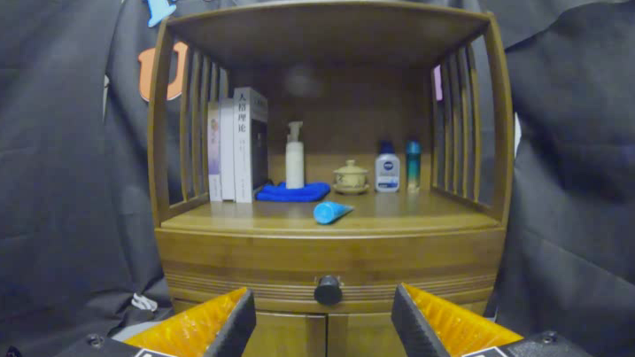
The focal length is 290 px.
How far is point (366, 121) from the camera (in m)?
0.71
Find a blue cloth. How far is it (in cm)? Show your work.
Position in the image: (275, 194)
Edges: (259, 192), (329, 192)
Size in the image = 329 - 259 = 70 px
Physical size ~ 15.3 cm
Depth = focal length * physical size / size in the image = 290 * 15.3 / 70 = 63.4 cm
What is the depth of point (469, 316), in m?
0.10
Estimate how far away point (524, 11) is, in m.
0.64
